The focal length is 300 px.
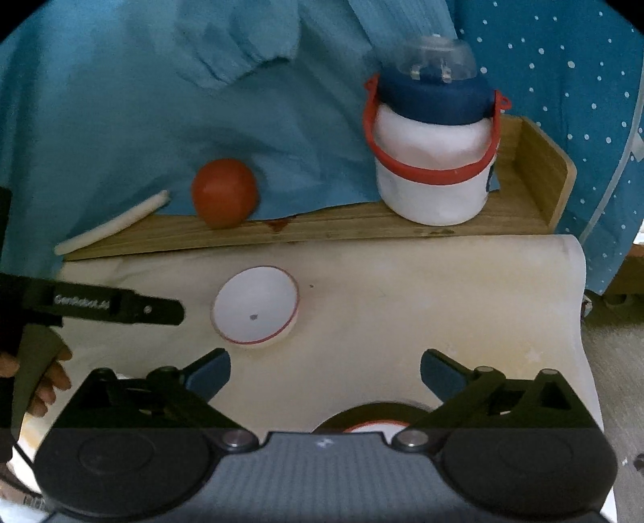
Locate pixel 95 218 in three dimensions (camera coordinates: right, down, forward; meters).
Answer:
(-0.345, -0.092, 0.338)

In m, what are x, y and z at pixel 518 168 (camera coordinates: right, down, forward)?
(0.221, -0.127, 0.271)

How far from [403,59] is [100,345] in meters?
0.453

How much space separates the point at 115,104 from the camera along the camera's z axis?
9.23 inches

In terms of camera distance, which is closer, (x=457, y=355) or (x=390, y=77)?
(x=390, y=77)

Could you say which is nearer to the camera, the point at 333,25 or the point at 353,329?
the point at 333,25

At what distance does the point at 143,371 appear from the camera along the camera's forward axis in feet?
0.900

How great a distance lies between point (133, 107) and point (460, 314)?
419 mm

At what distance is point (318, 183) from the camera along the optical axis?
29.7cm

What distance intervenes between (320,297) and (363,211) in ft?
0.317

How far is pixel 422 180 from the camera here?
0.186 m

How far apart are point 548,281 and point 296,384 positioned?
24.8cm

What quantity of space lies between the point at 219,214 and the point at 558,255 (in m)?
0.322

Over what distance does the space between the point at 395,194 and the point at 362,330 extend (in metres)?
0.127

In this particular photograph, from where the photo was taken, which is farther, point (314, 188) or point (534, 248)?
point (314, 188)

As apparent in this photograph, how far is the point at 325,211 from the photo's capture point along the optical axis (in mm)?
282

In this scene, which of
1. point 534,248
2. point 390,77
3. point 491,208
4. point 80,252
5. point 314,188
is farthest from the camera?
point 80,252

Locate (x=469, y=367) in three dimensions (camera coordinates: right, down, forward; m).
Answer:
(0.126, 0.077, 0.231)

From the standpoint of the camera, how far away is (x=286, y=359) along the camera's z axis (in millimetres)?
267

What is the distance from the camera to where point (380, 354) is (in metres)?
0.255

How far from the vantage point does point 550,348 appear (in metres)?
0.219

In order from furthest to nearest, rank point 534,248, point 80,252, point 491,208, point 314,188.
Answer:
1. point 80,252
2. point 314,188
3. point 491,208
4. point 534,248

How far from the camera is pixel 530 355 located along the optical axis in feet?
0.726
